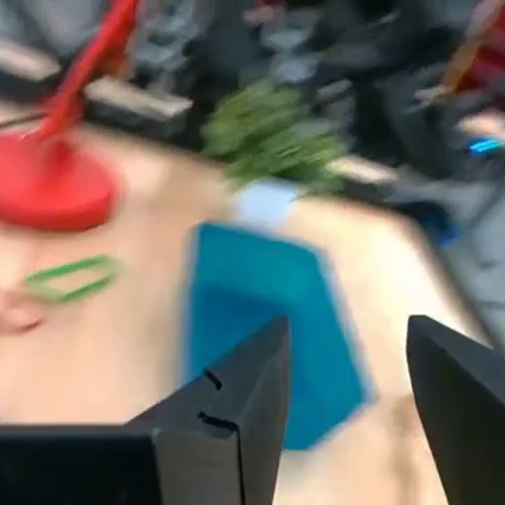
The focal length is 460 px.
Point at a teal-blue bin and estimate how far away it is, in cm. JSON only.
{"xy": [260, 281], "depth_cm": 45.0}
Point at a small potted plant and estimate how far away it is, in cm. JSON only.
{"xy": [278, 146], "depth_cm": 48.2}
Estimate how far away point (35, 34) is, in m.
0.546
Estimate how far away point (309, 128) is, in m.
0.493
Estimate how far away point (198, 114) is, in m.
0.610
